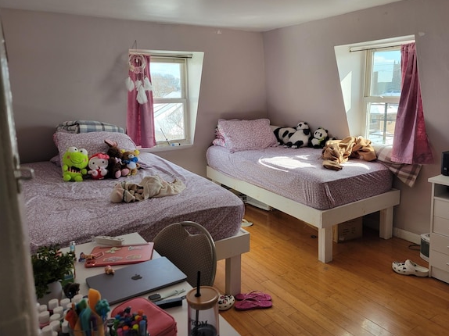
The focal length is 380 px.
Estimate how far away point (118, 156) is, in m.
3.162
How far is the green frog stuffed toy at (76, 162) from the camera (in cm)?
301.8
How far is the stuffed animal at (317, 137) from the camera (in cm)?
420.7
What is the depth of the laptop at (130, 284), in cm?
132.4
